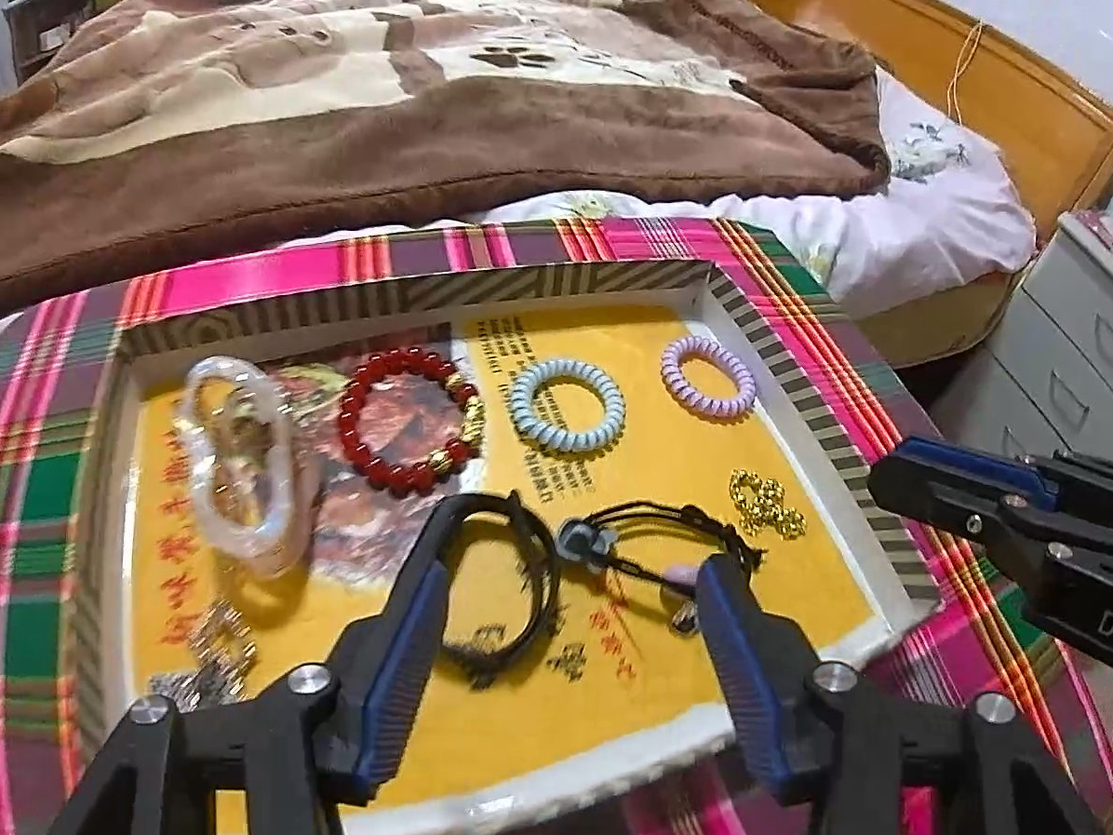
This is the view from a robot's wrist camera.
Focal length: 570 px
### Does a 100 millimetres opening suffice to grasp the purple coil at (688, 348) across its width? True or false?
true

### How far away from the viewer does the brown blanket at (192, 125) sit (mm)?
Looks like 482 millimetres.

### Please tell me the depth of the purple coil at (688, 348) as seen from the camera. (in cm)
Roughly 30.6 centimetres.

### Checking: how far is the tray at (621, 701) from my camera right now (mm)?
About 188 millimetres.

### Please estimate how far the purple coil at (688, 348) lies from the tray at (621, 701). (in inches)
I'd say 7.4 inches.

